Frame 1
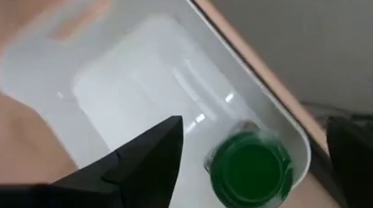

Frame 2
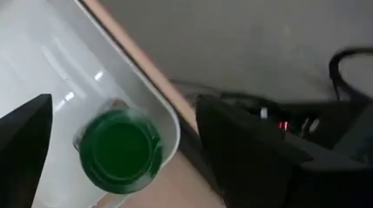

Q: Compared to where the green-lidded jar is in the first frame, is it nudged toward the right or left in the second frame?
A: left
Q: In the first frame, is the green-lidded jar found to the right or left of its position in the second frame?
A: right
